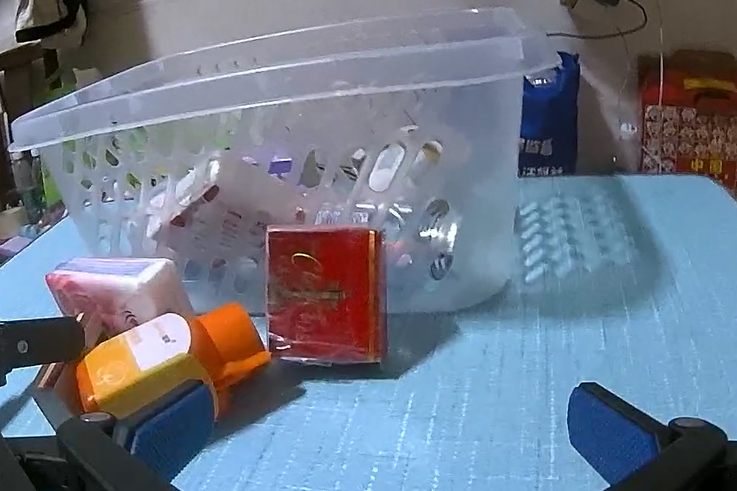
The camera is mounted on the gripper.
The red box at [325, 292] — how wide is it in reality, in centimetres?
approx. 5 centimetres

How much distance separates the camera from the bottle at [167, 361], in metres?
approx. 0.20 metres

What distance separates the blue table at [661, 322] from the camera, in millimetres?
approx. 238 millimetres

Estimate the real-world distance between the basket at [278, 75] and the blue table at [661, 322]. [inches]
approx. 8 inches

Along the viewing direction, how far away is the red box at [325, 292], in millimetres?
approx. 227 millimetres

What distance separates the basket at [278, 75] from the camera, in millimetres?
approx. 202 millimetres

